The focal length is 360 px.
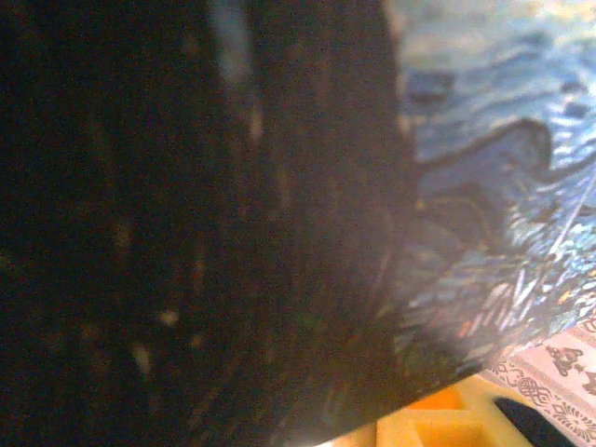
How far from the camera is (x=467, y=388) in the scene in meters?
0.065

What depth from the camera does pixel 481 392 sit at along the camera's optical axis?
0.211 feet

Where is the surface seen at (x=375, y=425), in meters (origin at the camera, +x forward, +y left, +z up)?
(0.059, -0.012, -0.033)

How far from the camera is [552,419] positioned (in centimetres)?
54.0

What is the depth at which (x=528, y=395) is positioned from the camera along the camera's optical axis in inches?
22.21

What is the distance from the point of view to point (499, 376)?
0.595m

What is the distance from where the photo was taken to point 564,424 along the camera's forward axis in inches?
20.87

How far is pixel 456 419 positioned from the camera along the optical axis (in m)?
0.057

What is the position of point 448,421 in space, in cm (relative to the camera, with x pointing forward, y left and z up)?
(5.7, -2.3, -3.1)

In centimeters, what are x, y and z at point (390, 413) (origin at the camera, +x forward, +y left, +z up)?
(5.8, -1.4, -3.1)

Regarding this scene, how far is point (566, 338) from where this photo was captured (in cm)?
54.2

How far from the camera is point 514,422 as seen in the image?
5.7 cm
